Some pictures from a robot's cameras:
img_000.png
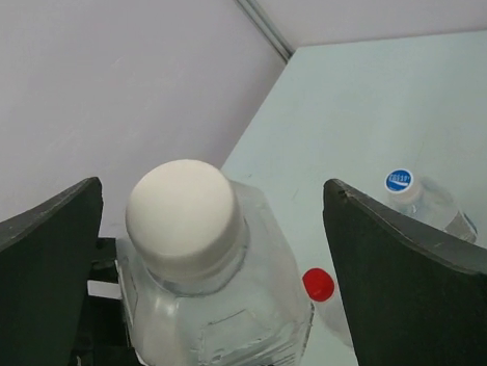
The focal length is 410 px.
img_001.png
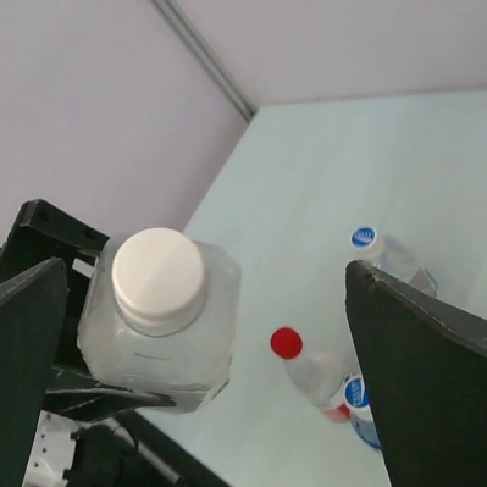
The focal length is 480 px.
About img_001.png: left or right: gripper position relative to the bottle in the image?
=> right
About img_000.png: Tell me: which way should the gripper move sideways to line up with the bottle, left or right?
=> right
